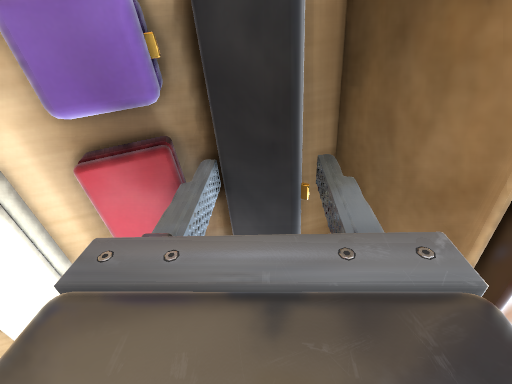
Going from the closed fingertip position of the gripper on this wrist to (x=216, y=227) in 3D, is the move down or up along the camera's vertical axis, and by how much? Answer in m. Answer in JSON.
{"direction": "down", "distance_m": 0.043}

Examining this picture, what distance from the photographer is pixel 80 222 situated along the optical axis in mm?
171

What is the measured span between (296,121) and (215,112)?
0.046 m

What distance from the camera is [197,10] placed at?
0.356 ft

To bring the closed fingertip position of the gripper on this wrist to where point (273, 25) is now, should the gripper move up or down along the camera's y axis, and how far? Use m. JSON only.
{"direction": "up", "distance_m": 0.050}

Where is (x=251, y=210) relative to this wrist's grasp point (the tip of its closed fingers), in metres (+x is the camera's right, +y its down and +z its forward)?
(-0.010, 0.026, -0.005)

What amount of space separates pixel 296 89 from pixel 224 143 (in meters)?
0.052

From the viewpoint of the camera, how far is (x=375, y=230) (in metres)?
0.094

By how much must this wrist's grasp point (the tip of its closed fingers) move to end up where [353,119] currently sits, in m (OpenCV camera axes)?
(0.057, -0.034, 0.001)

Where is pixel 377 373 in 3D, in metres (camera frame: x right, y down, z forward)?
(0.022, 0.032, 0.045)

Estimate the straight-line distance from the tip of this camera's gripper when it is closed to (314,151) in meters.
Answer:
0.049

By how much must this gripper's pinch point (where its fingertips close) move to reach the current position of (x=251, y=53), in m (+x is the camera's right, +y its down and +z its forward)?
(-0.009, -0.045, -0.057)

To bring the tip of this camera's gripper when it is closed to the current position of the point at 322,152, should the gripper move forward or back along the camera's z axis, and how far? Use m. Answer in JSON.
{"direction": "forward", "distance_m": 0.029}

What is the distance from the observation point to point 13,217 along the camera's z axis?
145mm

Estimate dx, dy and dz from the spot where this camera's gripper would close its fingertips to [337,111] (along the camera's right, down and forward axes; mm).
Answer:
(51, -43, 15)

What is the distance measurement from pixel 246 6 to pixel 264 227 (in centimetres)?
11.4

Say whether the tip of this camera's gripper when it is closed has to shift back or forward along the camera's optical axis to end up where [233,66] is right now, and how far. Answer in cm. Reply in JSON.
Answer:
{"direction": "back", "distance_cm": 5.0}

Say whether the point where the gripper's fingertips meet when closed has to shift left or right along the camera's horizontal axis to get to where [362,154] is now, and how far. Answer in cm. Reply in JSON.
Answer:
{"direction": "right", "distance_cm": 6.3}

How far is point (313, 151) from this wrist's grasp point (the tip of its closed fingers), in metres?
0.048

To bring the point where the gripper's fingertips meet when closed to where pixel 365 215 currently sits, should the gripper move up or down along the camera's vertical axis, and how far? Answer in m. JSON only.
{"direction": "down", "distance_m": 0.024}
